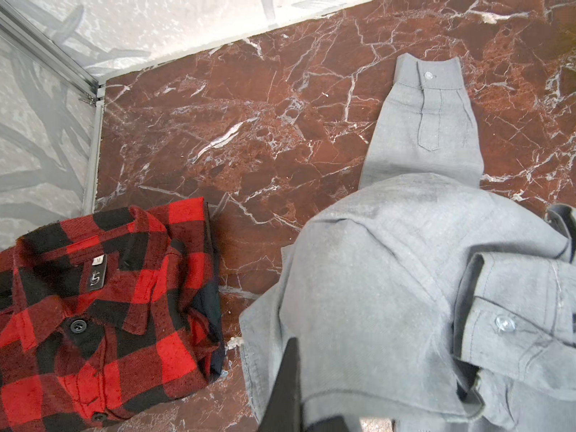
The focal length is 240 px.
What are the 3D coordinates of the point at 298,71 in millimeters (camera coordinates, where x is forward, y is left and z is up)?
(403, -19, 225)

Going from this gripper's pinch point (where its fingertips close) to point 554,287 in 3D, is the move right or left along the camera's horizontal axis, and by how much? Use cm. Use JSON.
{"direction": "right", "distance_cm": 18.8}

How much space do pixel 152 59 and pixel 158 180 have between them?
253 millimetres

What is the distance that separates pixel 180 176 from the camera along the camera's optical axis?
395 mm

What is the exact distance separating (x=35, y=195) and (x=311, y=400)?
541 millimetres

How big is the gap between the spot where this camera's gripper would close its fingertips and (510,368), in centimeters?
17.6

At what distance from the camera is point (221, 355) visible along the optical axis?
29.8cm

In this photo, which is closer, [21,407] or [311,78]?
[21,407]

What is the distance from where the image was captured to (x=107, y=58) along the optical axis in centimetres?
49.6

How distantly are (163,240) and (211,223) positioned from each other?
0.260 ft

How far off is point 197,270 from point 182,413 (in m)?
0.164

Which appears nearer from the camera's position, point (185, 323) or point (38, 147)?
point (185, 323)

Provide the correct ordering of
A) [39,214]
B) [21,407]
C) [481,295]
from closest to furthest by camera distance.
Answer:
[481,295] → [21,407] → [39,214]

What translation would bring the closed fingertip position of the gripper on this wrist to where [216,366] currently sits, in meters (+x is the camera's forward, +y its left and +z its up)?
(0.200, 0.090, -0.115)

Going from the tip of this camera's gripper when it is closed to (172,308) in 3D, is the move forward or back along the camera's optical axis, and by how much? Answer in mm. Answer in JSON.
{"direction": "forward", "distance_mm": 153}

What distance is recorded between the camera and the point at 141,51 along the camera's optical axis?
48.9cm

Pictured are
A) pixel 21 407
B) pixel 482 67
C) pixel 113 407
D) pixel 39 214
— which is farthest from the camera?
pixel 39 214

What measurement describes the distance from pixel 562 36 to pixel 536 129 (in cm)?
15.5

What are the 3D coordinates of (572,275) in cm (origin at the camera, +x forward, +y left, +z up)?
(16.4, -21.2, -4.1)

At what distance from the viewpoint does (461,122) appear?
0.315 metres

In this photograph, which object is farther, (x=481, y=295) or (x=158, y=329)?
(x=158, y=329)

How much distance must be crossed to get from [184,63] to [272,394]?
20.94 inches

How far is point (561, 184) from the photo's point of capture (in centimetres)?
27.3

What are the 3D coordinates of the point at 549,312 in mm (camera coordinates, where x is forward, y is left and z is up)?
(161, -190, -66)

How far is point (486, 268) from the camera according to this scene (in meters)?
0.165

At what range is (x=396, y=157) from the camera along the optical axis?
0.316 m

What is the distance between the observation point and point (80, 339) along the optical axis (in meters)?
0.254
